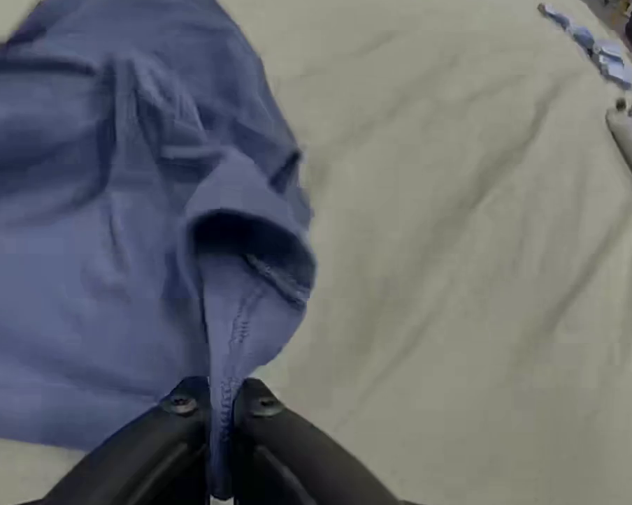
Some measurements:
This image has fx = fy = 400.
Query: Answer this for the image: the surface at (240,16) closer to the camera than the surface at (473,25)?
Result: yes
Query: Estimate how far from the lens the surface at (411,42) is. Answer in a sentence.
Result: In this image, the depth of the surface at (411,42) is roughly 324 mm.
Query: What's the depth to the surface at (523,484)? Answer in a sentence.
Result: The surface at (523,484) is at a depth of 167 mm.
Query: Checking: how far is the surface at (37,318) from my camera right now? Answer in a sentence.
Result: The depth at the surface at (37,318) is 128 mm.
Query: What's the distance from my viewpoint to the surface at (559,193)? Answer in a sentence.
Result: In camera coordinates, the surface at (559,193) has a depth of 270 mm.
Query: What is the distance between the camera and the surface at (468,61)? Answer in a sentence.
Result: The depth at the surface at (468,61) is 330 mm.
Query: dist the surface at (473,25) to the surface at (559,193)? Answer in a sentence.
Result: Going straight from the surface at (473,25) to the surface at (559,193) covers 227 mm.
